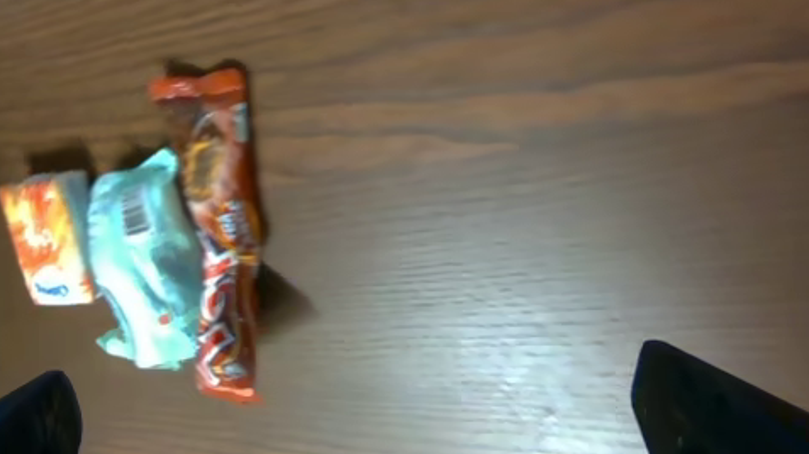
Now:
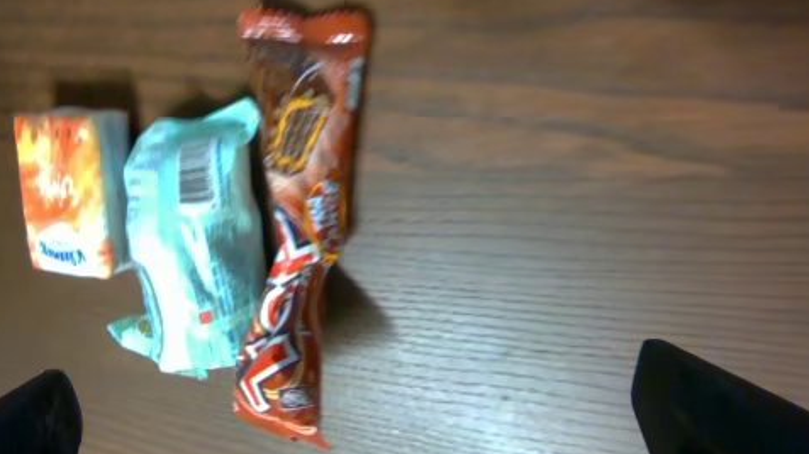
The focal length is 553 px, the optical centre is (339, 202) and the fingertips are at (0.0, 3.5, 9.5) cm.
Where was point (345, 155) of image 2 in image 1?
[245, 178]
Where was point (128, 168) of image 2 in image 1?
[89, 214]
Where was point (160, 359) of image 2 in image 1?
[135, 358]
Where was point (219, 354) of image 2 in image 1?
[182, 348]
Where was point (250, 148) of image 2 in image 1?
[174, 184]
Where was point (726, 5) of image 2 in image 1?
[489, 22]
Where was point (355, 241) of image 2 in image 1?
[271, 242]
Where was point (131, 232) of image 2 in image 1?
[94, 264]
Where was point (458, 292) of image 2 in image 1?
[353, 269]
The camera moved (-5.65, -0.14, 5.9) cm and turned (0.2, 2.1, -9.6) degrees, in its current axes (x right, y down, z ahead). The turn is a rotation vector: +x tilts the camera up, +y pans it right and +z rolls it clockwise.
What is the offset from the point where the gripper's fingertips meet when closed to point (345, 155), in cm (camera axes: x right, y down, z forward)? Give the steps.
Match in image 1: (245, 178)
Lens distortion: small
Corrected for the turn = (245, 178) rotated by (-0.2, -2.1, 9.6) degrees = (229, 163)
Parallax in x = 229 - 345 = -116 px
Pixels from centre = 229 - 339 = -110 px
Depth = (focal length * move right - pixels from centre * move ahead) / parallax = (553 * (-5.65) - (-110) * 5.9) / (-116) = (-3124.45 - (-649)) / (-116) = -2475.45 / (-116) = 21.3 cm
Right of the camera = (x - centre x) * depth / focal length = (345 - 339) * 21.3 / 553 = 0.2 cm
Down from the camera = (y - centre y) * depth / focal length = (155 - 202) * 21.3 / 553 = -1.8 cm
Offset = (right, down, depth) - fingertips = (0.2, -1.8, 21.3) - (0.0, 3.5, 9.5) = (0.2, -5.3, 11.8) cm
Between the fingers? no
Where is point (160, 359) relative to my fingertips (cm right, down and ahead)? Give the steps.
Match in image 1: (135, 358)
Lens distortion: small
Corrected for the turn = (135, 358) rotated by (-0.2, -2.1, 9.6) degrees = (88, 324)
Parallax in x = 88 - 160 = -72 px
Pixels from centre = 88 - 339 = -251 px
Depth = (focal length * move right - pixels from centre * move ahead) / parallax = (553 * (-5.65) - (-251) * 5.9) / (-72) = (-3124.45 - (-1480.9)) / (-72) = -1643.55 / (-72) = 22.8 cm
Right of the camera = (x - centre x) * depth / focal length = (160 - 339) * 22.8 / 553 = -7.4 cm
Down from the camera = (y - centre y) * depth / focal length = (359 - 202) * 22.8 / 553 = 6.5 cm
Offset = (right, down, depth) - fingertips = (-7.4, 6.5, 22.8) - (0.0, 3.5, 9.5) = (-7.4, 3.0, 13.3) cm
Between the fingers? no
